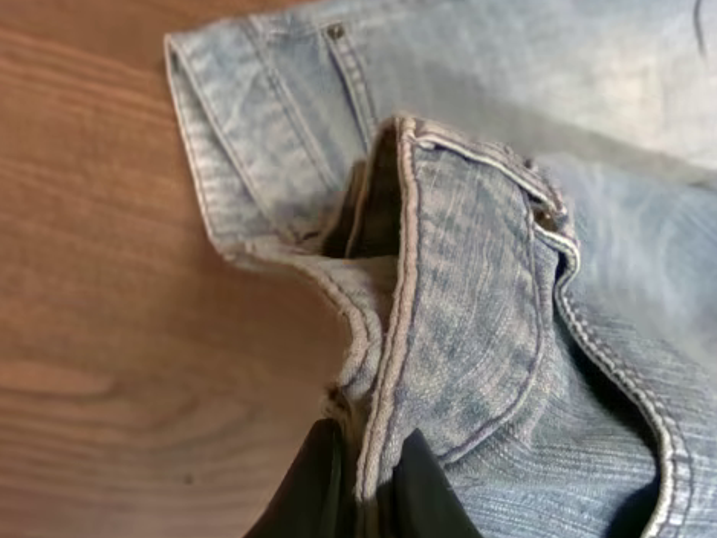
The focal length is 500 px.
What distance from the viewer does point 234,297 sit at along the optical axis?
268 mm

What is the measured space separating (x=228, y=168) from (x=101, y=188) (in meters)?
0.07

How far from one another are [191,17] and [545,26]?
206 mm

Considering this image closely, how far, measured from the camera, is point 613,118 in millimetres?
310

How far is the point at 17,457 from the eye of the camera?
245 mm

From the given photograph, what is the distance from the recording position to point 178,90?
267 mm

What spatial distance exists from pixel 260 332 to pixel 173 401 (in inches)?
2.22

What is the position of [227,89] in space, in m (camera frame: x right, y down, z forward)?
(-0.070, -0.096, 0.267)

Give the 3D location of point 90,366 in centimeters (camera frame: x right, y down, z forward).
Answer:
(-13.6, 4.9, 25.3)

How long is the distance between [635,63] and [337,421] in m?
0.33

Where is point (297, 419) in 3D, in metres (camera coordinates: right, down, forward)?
(-0.033, 0.082, 0.270)

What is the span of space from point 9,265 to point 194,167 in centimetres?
10.3

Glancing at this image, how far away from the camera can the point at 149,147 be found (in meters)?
0.27

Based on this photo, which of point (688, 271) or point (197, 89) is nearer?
point (197, 89)

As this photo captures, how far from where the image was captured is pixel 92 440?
251 millimetres

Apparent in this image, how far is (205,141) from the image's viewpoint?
26.7 cm

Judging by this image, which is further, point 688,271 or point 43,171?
point 688,271

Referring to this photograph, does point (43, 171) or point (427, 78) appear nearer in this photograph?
point (43, 171)

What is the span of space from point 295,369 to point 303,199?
9.2cm

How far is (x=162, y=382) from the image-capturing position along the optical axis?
0.26m

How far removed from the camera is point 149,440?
256 mm
